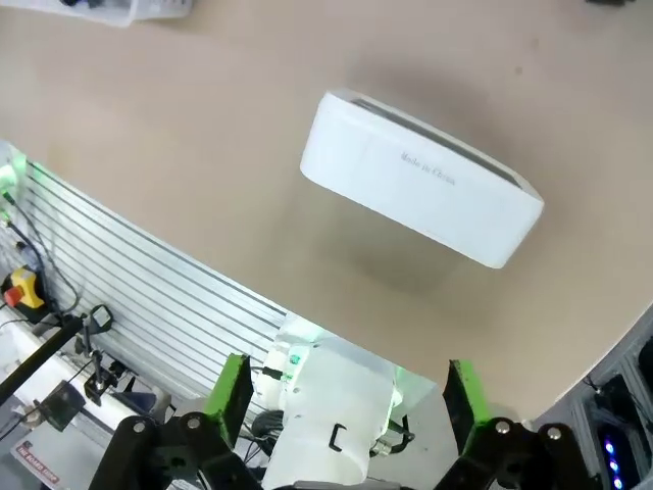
**Question:** Checking: how far is pixel <377, 235> from my camera right now? (Unit: cm) Tell me briefly.
**Answer:** Estimated at 29.2 centimetres.

**Question:** Checking: how far is pixel <509, 378> from my camera right now? (Unit: cm) Tell me briefly.
**Answer:** Estimated at 32.0 centimetres.

**Question:** Checking: how far is pixel <464, 163> from my camera right now? (Unit: cm) Tell me briefly.
**Answer:** Estimated at 18.2 centimetres.

**Question:** Checking: how far is pixel <187, 226> from my camera right now? (Unit: cm) Tell me briefly.
**Answer:** Estimated at 34.9 centimetres.

**Question:** Checking: how far is pixel <388, 177> from my camera right now? (Unit: cm) Tell me briefly.
**Answer:** Estimated at 19.9 centimetres.

**Question:** Checking: how far is pixel <574, 95> from my camera right now? (Unit: cm) Tell me briefly.
**Answer:** Estimated at 19.0 centimetres.

**Question:** What's the range from the camera to pixel <196, 324>? (Unit: cm) Tell me briefly.
**Answer:** Roughly 64.5 centimetres.

**Question:** Using depth, how far is pixel <377, 235> from pixel <187, 226>? (Unit: cm) Tell me briefly.
**Answer:** Estimated: 18.5 centimetres.

